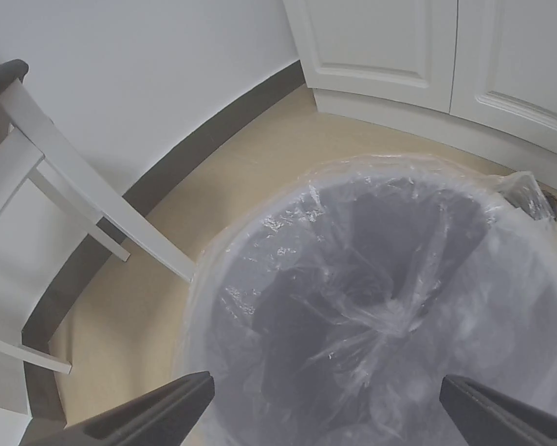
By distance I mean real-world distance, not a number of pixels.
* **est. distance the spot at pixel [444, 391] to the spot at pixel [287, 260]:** 13.9 centimetres
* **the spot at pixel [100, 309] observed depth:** 56.4 centimetres
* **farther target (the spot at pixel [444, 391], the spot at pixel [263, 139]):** the spot at pixel [263, 139]
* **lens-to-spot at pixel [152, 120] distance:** 65.0 centimetres
